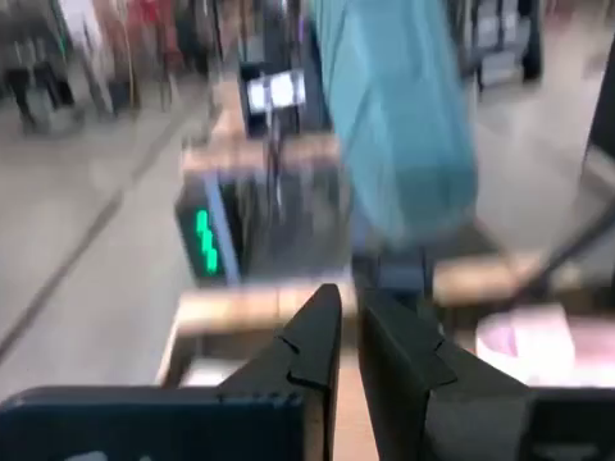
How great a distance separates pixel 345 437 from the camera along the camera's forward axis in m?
0.53

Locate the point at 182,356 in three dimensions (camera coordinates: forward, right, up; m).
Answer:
(0.675, -0.203, -0.205)

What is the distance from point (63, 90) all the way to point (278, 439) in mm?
5950

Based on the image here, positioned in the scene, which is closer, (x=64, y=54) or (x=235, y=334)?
(x=235, y=334)

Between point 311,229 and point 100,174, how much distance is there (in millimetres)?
2500

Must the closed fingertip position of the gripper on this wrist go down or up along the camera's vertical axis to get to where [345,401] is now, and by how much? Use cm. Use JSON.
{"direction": "down", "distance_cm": 22.0}

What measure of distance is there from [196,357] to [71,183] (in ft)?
12.33

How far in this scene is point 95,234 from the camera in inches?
115.86

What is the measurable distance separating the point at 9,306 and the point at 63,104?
11.538 ft

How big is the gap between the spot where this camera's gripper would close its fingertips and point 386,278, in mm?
514

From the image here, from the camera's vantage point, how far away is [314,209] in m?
2.65

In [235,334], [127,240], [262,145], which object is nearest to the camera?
[235,334]

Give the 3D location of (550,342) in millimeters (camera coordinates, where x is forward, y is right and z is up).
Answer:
(558, 334, -155)

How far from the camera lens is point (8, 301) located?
7.828 ft

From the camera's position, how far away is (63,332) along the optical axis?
2116mm

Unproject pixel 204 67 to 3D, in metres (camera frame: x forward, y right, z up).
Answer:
(5.248, -1.296, 2.053)

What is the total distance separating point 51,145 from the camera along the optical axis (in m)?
4.84

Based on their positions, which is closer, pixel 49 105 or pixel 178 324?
pixel 178 324

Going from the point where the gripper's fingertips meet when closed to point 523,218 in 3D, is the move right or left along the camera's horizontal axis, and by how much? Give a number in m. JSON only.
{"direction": "right", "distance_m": 1.270}

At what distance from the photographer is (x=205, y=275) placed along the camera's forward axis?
2202mm

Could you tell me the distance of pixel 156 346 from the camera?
1.97m

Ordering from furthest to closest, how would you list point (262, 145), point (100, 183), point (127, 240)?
1. point (100, 183)
2. point (127, 240)
3. point (262, 145)

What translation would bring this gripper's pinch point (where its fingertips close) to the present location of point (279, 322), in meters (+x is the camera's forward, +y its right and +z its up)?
(0.617, -0.061, -0.140)

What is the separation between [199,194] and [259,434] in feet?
6.71

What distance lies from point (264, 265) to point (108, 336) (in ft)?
2.77

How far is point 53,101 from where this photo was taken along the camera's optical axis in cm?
495.2
